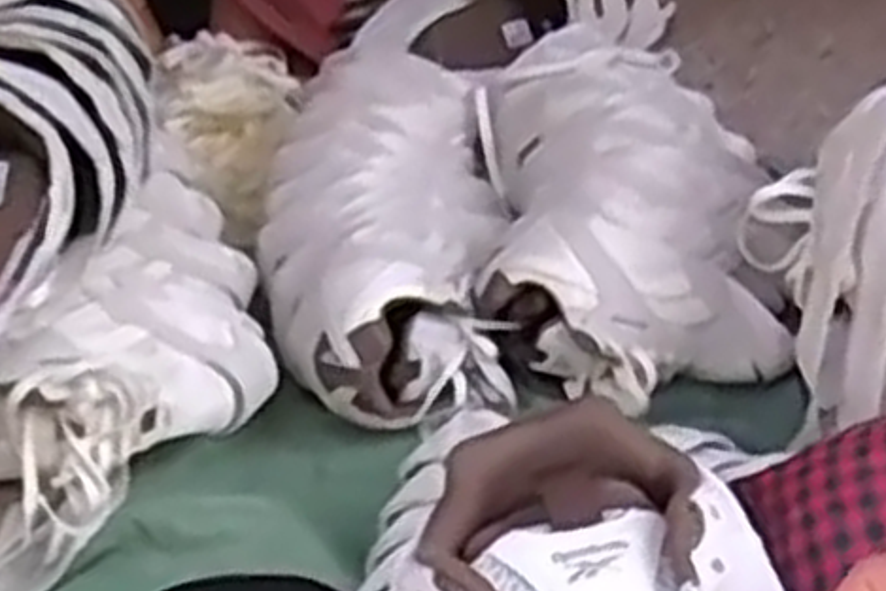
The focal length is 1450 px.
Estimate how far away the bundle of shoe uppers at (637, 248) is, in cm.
111.6
